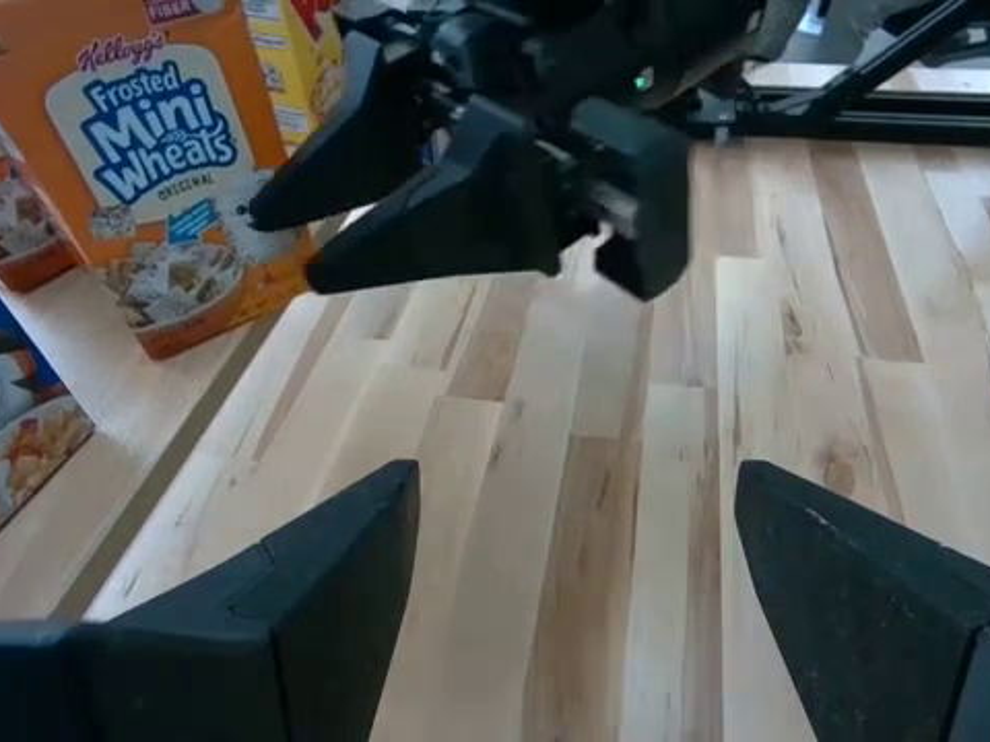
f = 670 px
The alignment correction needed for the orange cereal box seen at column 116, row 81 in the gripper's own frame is 13.9 centimeters left and 7.2 centimeters up.
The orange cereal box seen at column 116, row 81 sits 20.3 centimeters from the gripper's fingertips.
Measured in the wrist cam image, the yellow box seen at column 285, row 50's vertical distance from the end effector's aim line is 9.4 centimeters up.
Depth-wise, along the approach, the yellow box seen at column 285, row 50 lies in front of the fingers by 25.6 centimeters.
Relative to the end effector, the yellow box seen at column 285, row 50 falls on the left.
